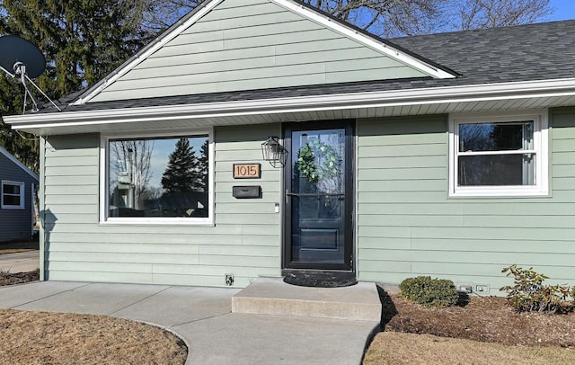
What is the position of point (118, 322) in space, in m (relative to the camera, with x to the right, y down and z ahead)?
(-1.74, 1.43, 3.94)

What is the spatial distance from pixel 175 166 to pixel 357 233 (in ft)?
9.56

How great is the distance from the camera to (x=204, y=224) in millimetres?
5605

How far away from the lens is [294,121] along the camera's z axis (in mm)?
5320

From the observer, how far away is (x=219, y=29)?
5898mm

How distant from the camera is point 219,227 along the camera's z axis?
555cm

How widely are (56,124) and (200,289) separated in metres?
3.13

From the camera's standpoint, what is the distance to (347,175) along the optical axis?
17.1 feet

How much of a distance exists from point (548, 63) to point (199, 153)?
480 cm

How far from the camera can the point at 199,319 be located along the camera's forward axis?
13.2 ft

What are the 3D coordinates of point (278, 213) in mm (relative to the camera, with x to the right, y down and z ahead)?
(-119, 431, 5332)

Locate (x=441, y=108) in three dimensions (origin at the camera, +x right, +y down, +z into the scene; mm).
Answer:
(1871, -900, 4656)

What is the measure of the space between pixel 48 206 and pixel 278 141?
12.8ft

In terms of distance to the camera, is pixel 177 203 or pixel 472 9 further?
pixel 472 9

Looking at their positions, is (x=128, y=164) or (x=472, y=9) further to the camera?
(x=472, y=9)

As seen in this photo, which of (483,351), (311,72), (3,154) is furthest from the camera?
(3,154)

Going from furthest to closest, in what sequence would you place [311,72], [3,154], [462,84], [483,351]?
[3,154] → [311,72] → [462,84] → [483,351]

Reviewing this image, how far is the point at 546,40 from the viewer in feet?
19.6

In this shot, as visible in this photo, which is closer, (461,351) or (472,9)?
(461,351)

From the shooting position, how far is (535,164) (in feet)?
15.6

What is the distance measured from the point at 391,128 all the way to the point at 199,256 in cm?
325

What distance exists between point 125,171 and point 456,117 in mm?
4950

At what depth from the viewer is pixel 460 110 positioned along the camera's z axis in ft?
15.5
